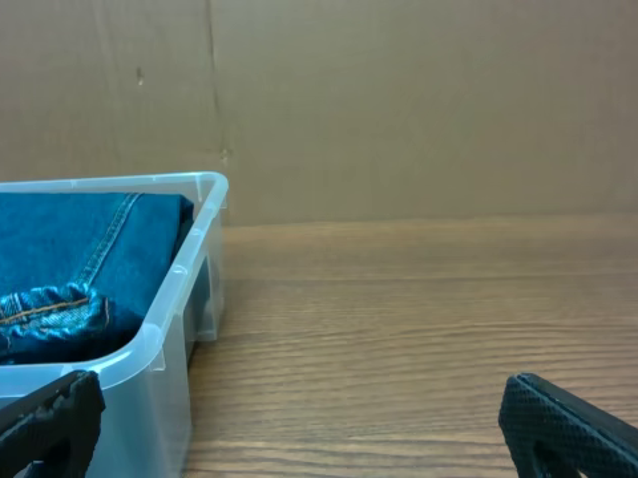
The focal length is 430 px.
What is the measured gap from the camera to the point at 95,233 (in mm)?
328

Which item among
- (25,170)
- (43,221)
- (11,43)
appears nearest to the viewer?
(43,221)

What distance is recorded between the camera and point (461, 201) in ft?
2.093

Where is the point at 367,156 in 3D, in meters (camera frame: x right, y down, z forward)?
(0.067, -0.116, 0.607)

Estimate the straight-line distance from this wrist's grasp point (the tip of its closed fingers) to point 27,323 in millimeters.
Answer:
187

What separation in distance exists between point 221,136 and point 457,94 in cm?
32.3

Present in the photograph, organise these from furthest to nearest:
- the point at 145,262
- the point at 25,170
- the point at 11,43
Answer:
the point at 25,170, the point at 11,43, the point at 145,262

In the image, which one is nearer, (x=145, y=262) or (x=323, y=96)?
(x=145, y=262)

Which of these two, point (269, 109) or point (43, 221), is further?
point (269, 109)

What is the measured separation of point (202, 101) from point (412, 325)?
39.4 centimetres

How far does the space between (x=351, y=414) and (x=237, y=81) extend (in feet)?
1.429

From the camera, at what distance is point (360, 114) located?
58.4 centimetres

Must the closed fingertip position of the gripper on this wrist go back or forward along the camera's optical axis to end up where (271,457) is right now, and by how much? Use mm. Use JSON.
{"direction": "forward", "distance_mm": 192}

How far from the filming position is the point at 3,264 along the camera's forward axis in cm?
29.1

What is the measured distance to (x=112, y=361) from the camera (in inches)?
7.18

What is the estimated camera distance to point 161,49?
54.1cm

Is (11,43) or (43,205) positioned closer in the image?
(43,205)

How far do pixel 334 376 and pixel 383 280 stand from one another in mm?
157

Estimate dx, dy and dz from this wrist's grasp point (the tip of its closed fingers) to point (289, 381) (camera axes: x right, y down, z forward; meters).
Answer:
(-0.020, 0.081, 0.254)

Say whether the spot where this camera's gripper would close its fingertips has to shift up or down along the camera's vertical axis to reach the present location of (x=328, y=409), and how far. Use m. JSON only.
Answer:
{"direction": "down", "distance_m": 0.093}

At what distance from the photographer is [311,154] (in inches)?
23.77

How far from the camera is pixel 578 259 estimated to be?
20.21 inches

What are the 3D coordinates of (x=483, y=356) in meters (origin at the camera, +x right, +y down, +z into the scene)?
(0.138, 0.099, 0.370)

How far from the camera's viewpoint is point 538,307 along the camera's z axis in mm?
430

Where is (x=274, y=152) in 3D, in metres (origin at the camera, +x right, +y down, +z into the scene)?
(-0.063, -0.121, 0.600)

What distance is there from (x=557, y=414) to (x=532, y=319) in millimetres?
375

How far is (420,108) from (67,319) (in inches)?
19.84
